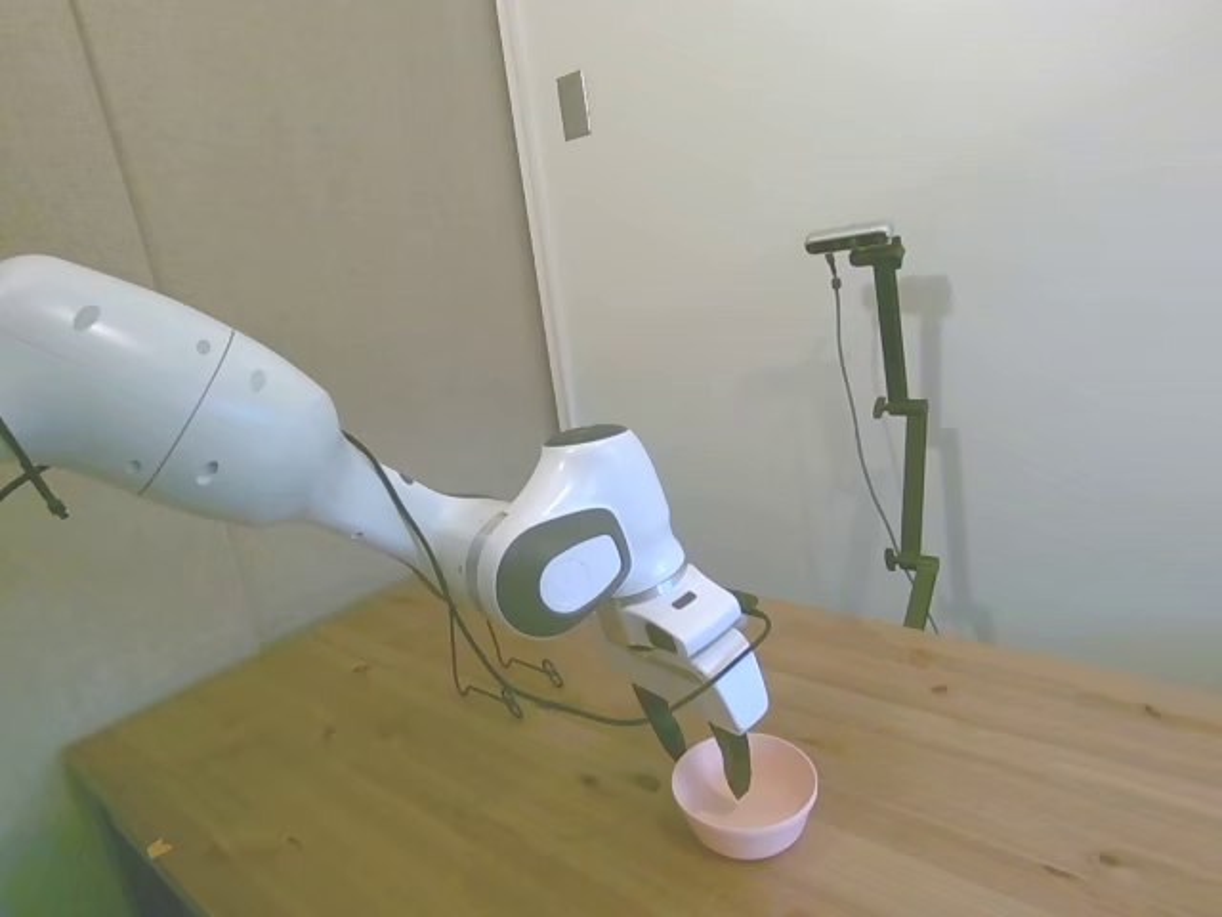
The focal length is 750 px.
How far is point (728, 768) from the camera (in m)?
0.637
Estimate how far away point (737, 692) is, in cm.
57.0
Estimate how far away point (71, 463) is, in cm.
39.0
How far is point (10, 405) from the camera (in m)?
0.356
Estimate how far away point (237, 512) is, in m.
0.425
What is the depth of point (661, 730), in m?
0.713
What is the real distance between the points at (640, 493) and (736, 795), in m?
0.287
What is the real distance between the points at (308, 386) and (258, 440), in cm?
4.7
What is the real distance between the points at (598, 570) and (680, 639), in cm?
8.4
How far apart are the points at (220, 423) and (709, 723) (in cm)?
44.2
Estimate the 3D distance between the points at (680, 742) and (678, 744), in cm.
0.3
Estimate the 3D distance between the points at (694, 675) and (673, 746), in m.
0.155
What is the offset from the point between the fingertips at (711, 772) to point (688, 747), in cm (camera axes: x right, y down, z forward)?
-1.8, -0.9, 3.6
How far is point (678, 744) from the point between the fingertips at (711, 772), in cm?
4.3
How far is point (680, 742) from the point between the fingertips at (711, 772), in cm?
4.3
